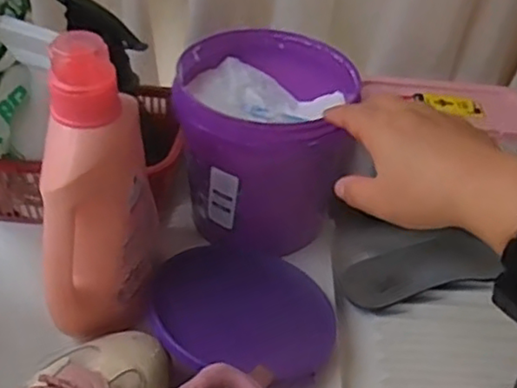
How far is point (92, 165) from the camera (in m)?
0.433
